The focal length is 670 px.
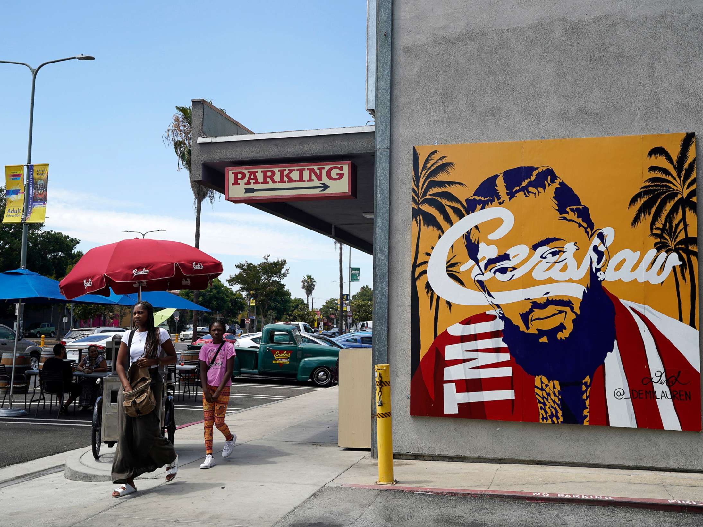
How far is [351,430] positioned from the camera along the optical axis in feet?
29.4

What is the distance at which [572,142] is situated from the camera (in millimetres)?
8006

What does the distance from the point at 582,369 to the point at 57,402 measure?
35.8 ft

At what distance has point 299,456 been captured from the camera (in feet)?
28.4

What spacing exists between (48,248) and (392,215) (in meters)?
60.7

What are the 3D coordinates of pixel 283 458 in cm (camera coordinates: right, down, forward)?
(-86, 247, 853)

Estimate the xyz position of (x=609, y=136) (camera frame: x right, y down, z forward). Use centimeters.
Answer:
(303, -149, 792)

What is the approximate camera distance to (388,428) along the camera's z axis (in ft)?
22.5

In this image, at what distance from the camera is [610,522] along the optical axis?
5.63 metres

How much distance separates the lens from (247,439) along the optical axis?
33.1ft

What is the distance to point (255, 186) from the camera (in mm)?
9447

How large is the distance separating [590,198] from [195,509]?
5.48 m

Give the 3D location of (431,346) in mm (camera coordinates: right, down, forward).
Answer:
(970, 1008, 8175)

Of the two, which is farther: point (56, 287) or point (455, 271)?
point (56, 287)

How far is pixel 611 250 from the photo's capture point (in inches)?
306

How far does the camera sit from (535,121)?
815 cm

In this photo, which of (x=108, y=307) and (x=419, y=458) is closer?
(x=419, y=458)

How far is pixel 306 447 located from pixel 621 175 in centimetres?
544

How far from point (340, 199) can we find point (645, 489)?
20.9 ft

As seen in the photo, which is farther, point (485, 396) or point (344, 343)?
point (344, 343)

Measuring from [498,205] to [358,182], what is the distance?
357cm

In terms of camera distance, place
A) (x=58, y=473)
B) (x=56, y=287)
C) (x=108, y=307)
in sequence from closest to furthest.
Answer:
(x=58, y=473) < (x=56, y=287) < (x=108, y=307)

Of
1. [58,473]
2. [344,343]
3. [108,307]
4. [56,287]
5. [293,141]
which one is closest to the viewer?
[58,473]
